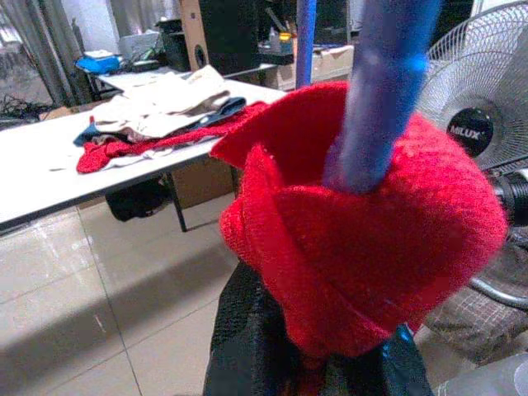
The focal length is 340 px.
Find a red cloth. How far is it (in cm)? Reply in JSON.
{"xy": [355, 266], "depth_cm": 5.3}
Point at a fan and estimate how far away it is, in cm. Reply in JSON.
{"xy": [473, 96], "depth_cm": 62.1}
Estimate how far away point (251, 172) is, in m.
0.061
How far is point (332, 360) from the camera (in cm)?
6.2
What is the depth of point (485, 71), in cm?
59.7
